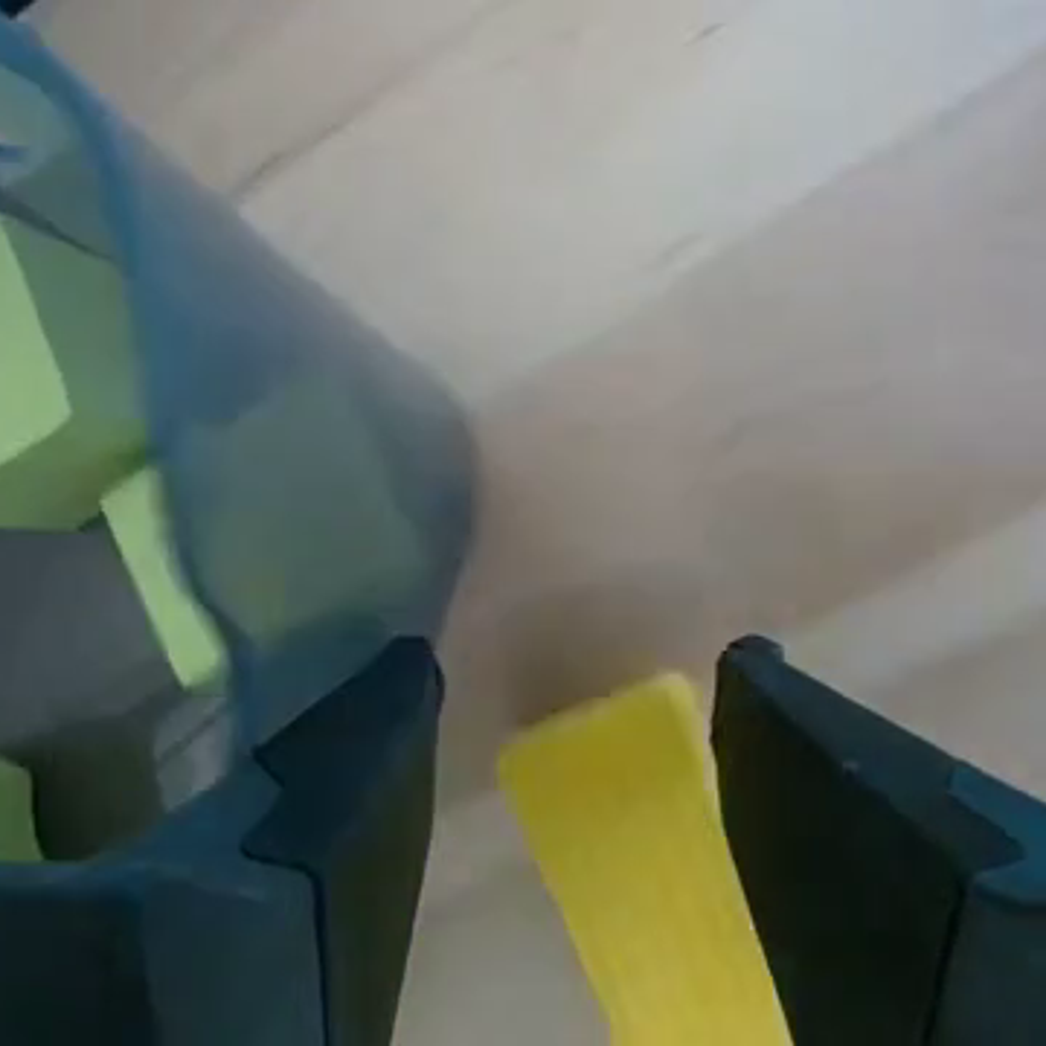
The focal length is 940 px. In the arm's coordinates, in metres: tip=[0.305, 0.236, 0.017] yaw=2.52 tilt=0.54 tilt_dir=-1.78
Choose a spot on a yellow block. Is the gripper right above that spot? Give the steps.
Yellow block: at (640, 870)
Going straight down, the gripper lands at: (589, 690)
Offset right in the image ≈ 0.008 m
Offset up in the image ≈ -0.020 m
Image right, in the arm's axes = (cos(yaw), sin(yaw)) = (cos(2.52), sin(2.52)) = (-0.813, 0.582)
Image up, in the arm's axes = (-sin(yaw), cos(yaw)) = (-0.582, -0.813)
Move = offset right × image right + offset up × image up = 0.008 × (-0.813, 0.582) + (-0.020) × (-0.582, -0.813) = (0.005, 0.021) m
Target = tip + move = (0.305, 0.236) + (0.005, 0.021) = (0.310, 0.257) m
Length of the move = √(0.005² + 0.021²) = 0.022 m
Lined up (within 0.02 m)? 0.022 ≥ 0.02, so no
